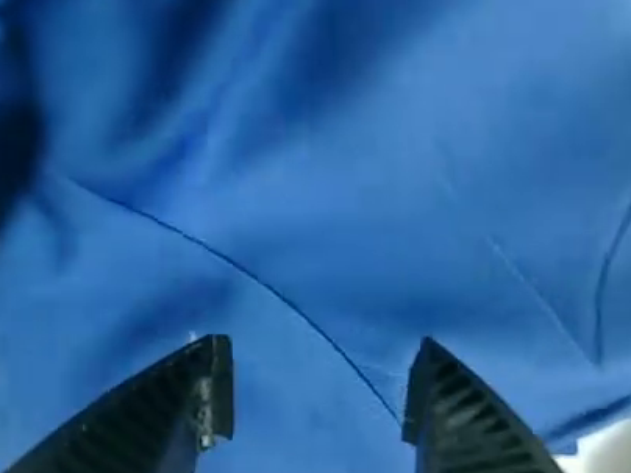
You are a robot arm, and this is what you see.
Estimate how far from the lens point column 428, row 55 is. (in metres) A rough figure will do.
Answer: 0.16m
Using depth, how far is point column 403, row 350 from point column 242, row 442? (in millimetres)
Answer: 49mm
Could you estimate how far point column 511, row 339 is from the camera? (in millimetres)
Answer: 183mm
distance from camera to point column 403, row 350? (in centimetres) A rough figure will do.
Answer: 18cm
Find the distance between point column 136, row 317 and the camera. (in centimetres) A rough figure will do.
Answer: 17cm
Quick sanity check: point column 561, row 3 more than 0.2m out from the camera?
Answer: no
